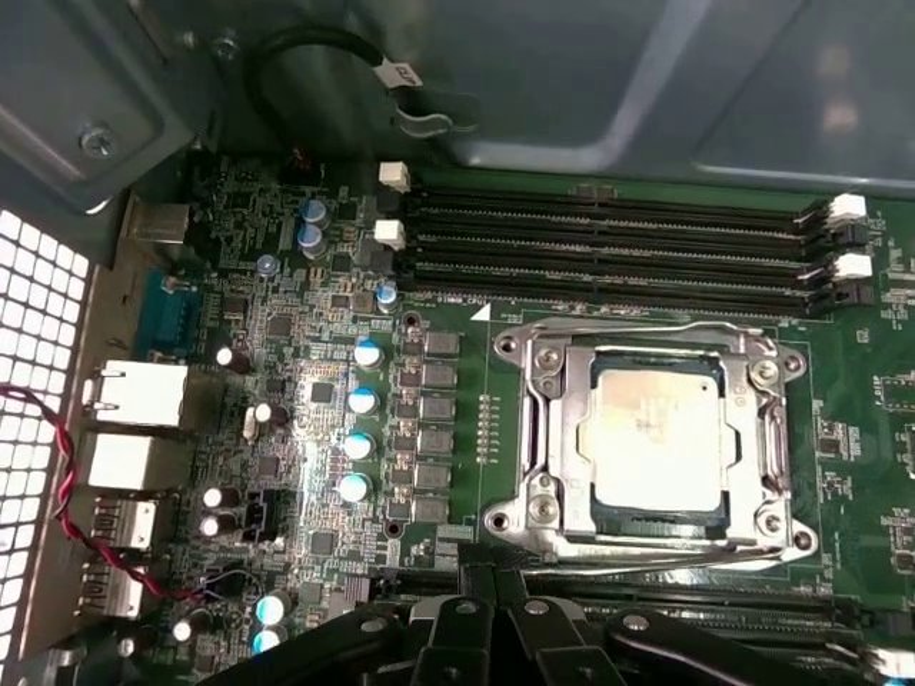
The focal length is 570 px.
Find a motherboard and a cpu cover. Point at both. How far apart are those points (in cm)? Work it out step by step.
Motherboard: at (330, 415), depth ≈ 18.0 cm
Cpu cover: at (651, 339), depth ≈ 18.4 cm
Offset in the image plane ≈ 10.6 cm
Depth offset = 18.4 − 18.0 = 0.4 cm
Total distance = √(offset in the image plane² + depth offset²) = √(10.6² + 0.4²) = 10.6 cm
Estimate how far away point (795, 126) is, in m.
0.168
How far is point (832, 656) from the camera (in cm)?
16.3
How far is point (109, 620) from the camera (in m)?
0.159
